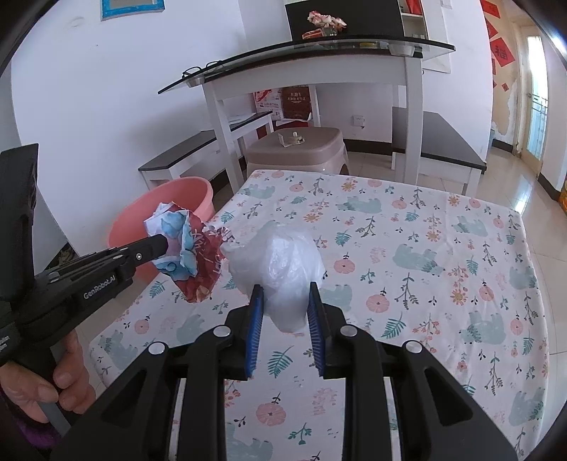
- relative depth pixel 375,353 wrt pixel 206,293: -0.1 metres
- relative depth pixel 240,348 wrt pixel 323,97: -1.4 metres
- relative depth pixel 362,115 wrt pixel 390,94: 0.2 metres
